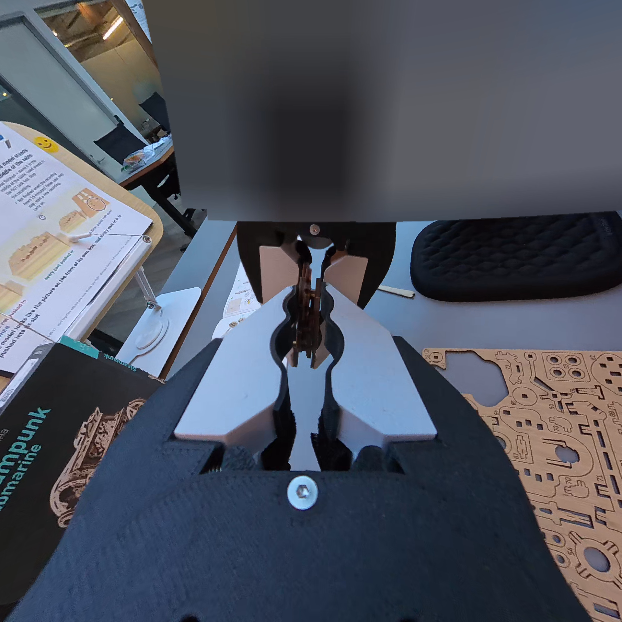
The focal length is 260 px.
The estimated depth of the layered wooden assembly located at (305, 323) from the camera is 0.144 m.
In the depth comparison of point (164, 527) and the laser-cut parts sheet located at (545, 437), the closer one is point (164, 527).
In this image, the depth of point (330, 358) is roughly 0.309 m.
